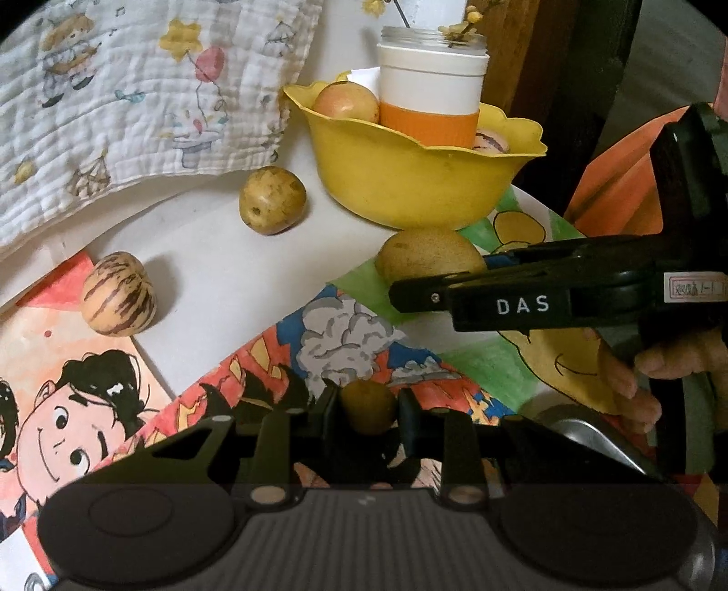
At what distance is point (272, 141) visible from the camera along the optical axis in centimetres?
25.0

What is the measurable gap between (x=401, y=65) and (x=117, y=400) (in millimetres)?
279

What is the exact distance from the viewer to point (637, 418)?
134 mm

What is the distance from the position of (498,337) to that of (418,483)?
11.4 centimetres

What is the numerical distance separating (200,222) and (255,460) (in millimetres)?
243

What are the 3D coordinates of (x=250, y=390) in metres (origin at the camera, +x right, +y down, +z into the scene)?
(-0.062, 0.040, 0.169)

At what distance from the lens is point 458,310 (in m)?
0.136

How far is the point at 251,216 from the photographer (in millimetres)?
227

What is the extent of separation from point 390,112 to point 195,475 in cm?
25.1

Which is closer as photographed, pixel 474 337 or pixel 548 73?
pixel 474 337

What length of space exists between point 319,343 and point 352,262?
7.7cm

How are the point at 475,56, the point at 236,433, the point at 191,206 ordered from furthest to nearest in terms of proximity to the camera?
1. the point at 191,206
2. the point at 475,56
3. the point at 236,433

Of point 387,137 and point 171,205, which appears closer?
point 387,137

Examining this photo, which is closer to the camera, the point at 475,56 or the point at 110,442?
the point at 110,442

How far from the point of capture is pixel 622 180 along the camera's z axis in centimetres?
40.0

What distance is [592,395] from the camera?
0.635 ft

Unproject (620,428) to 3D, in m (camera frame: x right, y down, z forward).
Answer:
(0.175, 0.079, 0.175)

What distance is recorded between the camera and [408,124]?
0.216m

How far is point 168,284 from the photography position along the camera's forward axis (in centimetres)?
21.1

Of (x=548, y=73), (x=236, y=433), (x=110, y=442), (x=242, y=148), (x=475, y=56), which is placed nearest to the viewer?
(x=236, y=433)

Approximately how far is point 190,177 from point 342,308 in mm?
166

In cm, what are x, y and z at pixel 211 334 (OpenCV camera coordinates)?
(-9.6, 1.2, 19.1)

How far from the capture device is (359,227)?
276 mm
